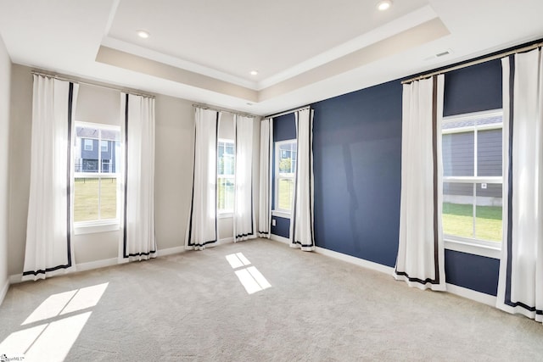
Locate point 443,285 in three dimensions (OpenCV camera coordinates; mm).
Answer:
(1982, 1204, 2922)

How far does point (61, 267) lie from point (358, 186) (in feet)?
13.8

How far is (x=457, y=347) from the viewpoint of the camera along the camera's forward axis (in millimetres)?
2008

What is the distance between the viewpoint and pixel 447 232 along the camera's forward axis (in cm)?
303

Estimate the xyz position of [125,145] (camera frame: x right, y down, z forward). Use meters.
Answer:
(-2.15, -0.53, 3.74)

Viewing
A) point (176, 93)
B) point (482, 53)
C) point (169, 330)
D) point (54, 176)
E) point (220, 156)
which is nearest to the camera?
point (169, 330)

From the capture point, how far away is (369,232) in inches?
147

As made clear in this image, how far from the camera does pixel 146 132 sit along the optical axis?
391 centimetres

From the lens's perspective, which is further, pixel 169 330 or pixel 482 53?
pixel 482 53

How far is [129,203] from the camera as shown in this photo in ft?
12.4

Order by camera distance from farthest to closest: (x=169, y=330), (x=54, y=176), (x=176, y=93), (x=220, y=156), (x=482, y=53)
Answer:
(x=220, y=156) > (x=176, y=93) > (x=54, y=176) > (x=482, y=53) > (x=169, y=330)

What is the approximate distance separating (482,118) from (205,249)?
4365mm

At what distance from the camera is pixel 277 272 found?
11.6 feet

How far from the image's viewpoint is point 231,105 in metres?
4.79

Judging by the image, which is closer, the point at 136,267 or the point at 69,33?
the point at 69,33

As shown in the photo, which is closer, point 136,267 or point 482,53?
point 482,53

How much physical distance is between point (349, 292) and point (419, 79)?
2707 millimetres

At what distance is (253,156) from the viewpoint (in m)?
5.45

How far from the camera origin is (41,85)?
3.13 metres

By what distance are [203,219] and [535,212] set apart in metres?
4.29

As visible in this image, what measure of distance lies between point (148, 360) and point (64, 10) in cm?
280

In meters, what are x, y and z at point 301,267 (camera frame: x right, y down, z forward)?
(0.44, 1.27, 3.73)

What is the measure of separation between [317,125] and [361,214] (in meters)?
1.74
